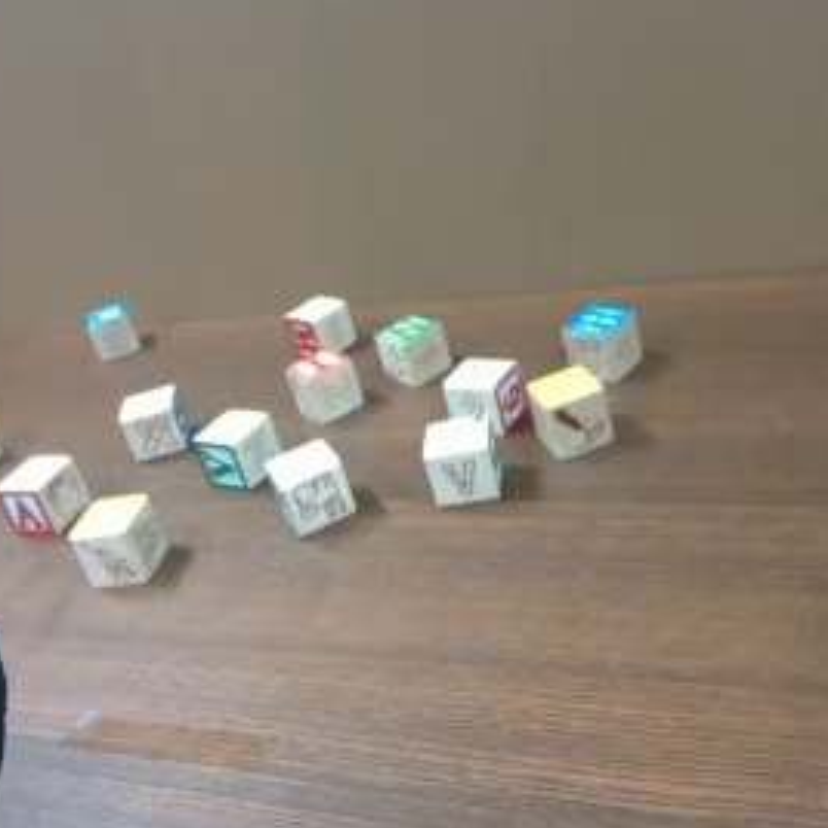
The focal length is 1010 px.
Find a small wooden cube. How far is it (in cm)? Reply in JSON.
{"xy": [115, 532], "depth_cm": 45.0}
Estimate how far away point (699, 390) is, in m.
0.50
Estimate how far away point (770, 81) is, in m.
0.56
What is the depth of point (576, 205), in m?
0.63
